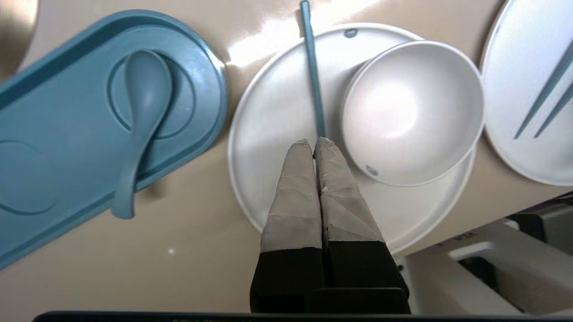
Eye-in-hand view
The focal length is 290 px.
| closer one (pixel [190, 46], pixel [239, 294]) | Pixel [190, 46]. |
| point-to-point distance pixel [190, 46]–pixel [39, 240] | 240 millimeters. |
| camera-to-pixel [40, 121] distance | 253 millimeters. |
